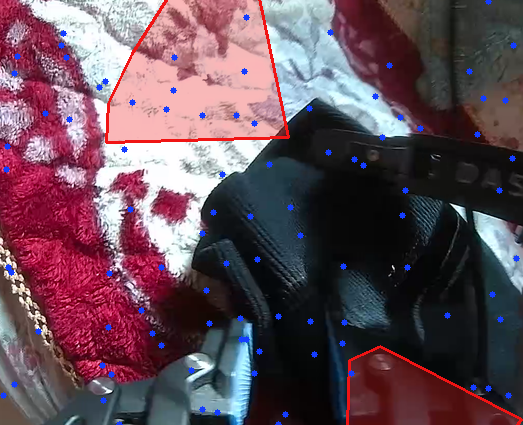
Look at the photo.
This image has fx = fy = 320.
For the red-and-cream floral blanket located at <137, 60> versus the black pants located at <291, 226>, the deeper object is the red-and-cream floral blanket.
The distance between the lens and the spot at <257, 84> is 0.246 m.
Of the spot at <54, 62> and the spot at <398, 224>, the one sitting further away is the spot at <54, 62>.
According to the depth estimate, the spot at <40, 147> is 0.146 m from the camera.
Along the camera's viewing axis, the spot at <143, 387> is 0.074 m out.
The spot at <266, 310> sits 0.106 m from the camera.
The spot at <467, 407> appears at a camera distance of 0.055 m.
